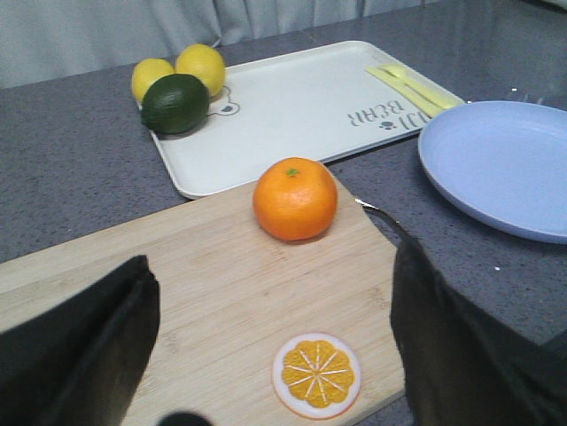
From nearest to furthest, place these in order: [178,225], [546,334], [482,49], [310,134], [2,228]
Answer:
[546,334] < [178,225] < [2,228] < [310,134] < [482,49]

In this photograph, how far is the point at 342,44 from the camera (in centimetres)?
71.0

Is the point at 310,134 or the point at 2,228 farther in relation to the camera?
the point at 310,134

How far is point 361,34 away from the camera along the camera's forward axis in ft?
2.551

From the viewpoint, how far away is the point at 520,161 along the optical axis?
19.06 inches

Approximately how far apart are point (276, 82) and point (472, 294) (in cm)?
40.5

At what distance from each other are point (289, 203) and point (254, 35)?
50.5 cm

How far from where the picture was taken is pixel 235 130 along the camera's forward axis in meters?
0.541

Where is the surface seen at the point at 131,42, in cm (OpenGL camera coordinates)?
(-23.8, 23.6, -68.3)

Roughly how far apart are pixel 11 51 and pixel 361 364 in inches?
24.80

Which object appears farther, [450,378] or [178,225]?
[178,225]

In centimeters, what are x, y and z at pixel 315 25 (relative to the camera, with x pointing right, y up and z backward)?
(5.9, 31.1, -81.0)

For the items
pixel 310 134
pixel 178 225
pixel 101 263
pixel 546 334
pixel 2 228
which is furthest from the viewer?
pixel 310 134

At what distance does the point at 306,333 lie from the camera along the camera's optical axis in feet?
1.022

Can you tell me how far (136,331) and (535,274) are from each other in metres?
0.367

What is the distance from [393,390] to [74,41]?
2.075 ft

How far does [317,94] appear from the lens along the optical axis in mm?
607

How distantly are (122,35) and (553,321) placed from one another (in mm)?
658

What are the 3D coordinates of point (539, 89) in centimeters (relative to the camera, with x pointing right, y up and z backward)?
(35.6, 14.5, -61.2)

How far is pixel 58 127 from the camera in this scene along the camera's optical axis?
1.838ft

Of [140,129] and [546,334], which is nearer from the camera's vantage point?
[546,334]

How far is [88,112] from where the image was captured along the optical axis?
0.586 metres

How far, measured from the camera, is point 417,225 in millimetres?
415
